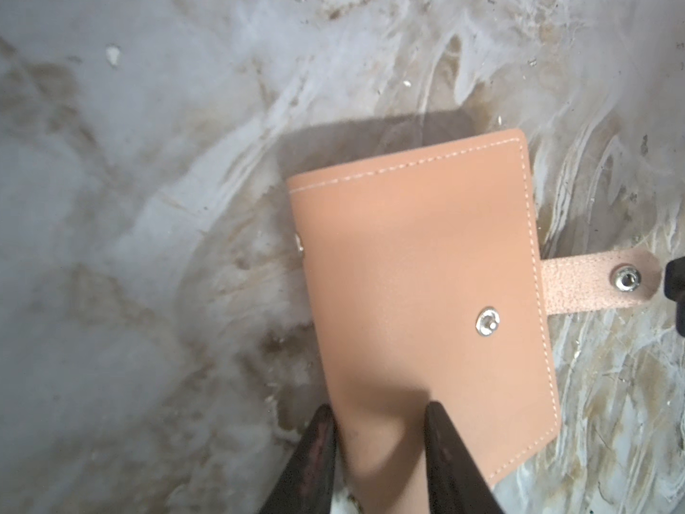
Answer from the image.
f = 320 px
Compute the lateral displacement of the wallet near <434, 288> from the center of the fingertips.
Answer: I'd say 0.015 m to the right.
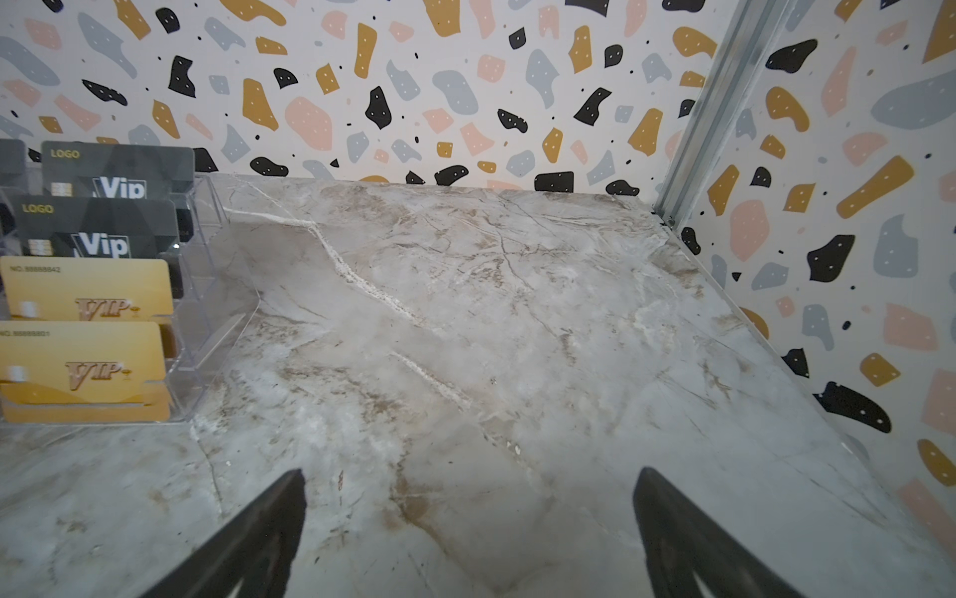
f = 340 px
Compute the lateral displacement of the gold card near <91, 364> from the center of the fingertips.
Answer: I'd say 0.206 m to the left.
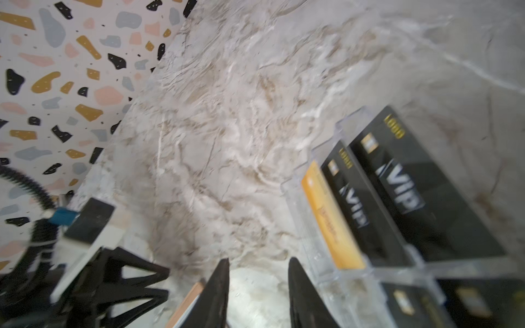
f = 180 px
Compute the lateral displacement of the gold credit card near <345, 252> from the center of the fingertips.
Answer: I'd say 0.071 m to the right.
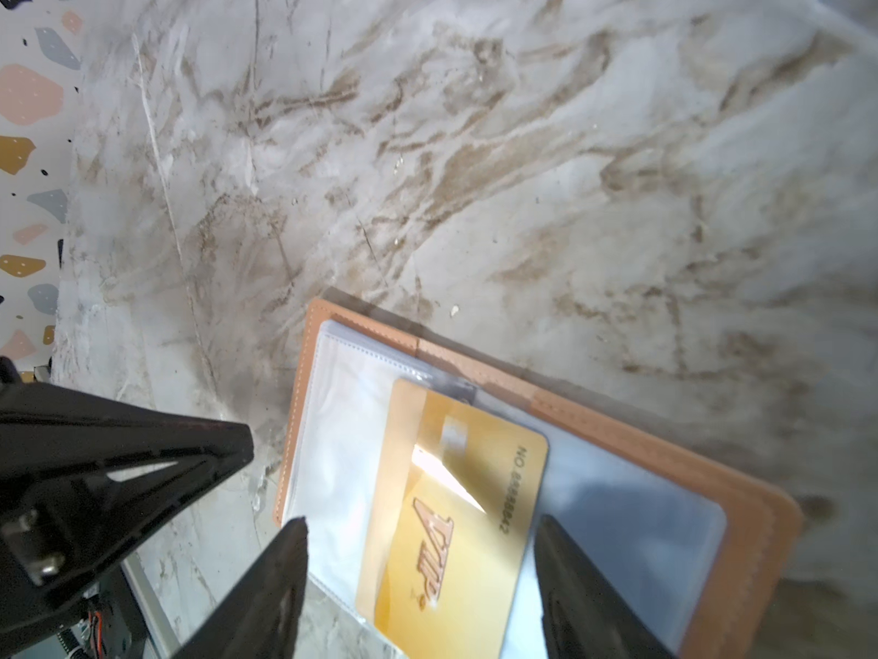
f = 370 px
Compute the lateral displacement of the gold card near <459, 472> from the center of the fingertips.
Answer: I'd say 0.011 m to the right.
